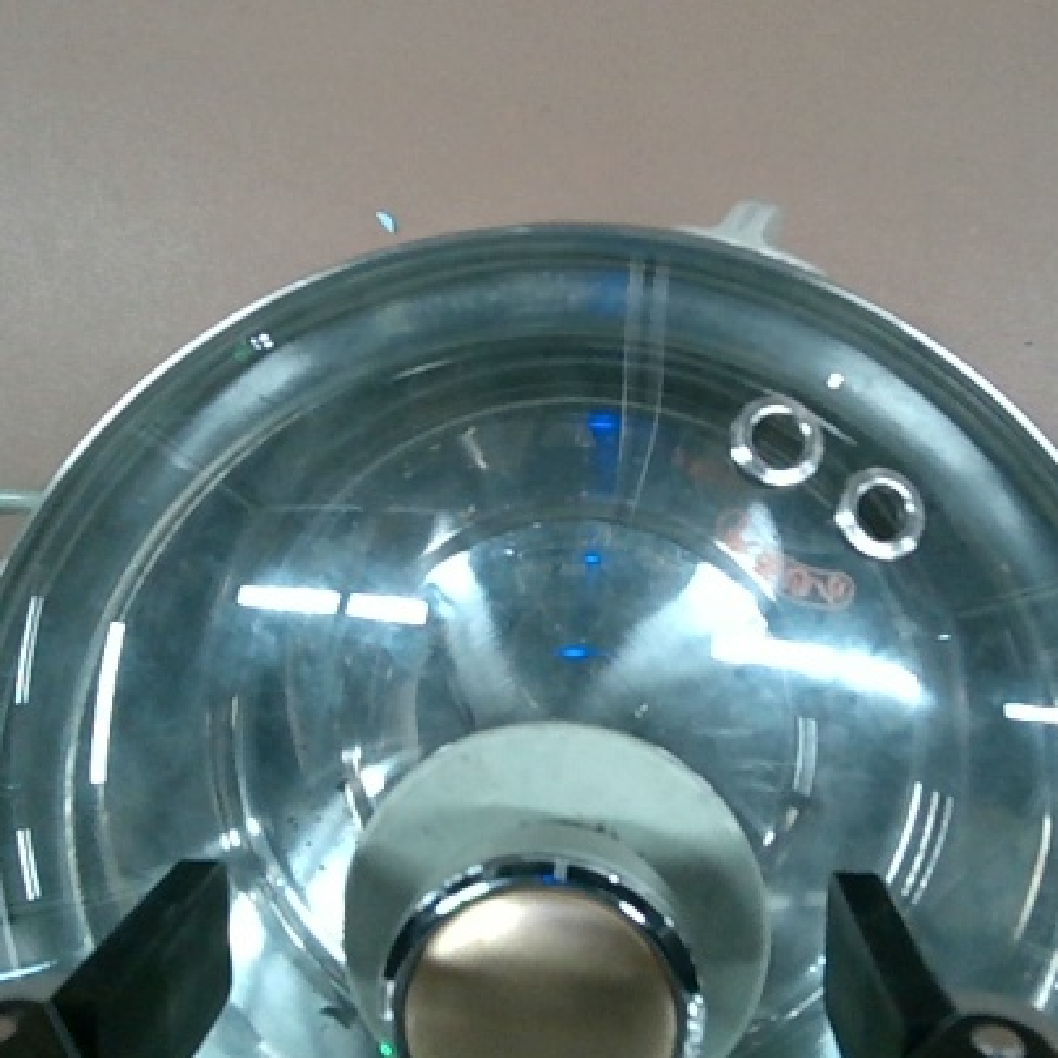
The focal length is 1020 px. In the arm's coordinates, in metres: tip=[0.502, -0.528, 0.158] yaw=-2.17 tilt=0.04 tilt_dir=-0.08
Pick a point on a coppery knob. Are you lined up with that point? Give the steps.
Coppery knob: at (534, 1017)
Going straight down, the gripper lands at: (529, 924)
Error right in the image ≈ 0.003 m
Error up in the image ≈ 0.002 m
Image right, in the arm's axes = (cos(yaw), sin(yaw)) = (cos(-2.17), sin(-2.17)) = (-0.564, -0.826)
Image up, in the arm's axes = (-sin(yaw), cos(yaw)) = (0.826, -0.564)
Move = error right · image right + error up · image up = 0.003 · (-0.564, -0.826) + 0.002 · (0.826, -0.564) = (0.000, -0.004) m
New position = tip + move = (0.502, -0.528) + (0.000, -0.004) = (0.502, -0.532) m
Distance to move = √(0.000² + (-0.004)²) = 0.004 m
Lined up (within 0.02 m)? 0.004 < 0.02, so yes
